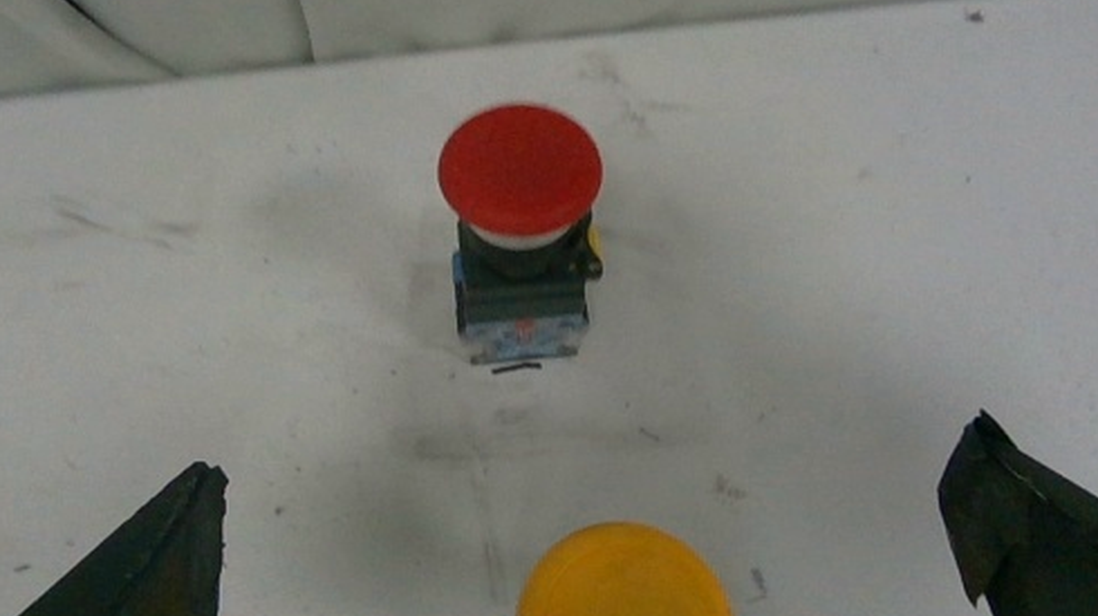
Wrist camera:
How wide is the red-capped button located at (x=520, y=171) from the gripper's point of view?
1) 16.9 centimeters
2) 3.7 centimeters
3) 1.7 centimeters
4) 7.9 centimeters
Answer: 2
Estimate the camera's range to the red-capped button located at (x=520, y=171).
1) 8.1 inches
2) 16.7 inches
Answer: 1
